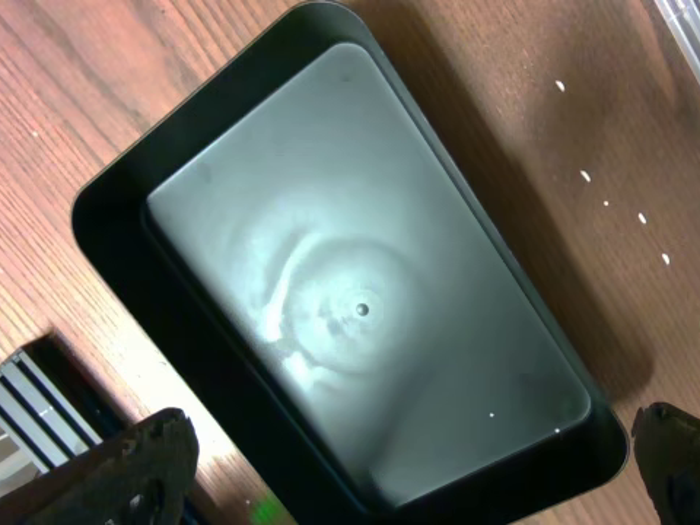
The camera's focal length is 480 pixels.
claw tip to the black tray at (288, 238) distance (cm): 19.4
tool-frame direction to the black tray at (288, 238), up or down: down
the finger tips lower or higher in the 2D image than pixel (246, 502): higher
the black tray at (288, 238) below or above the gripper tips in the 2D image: above
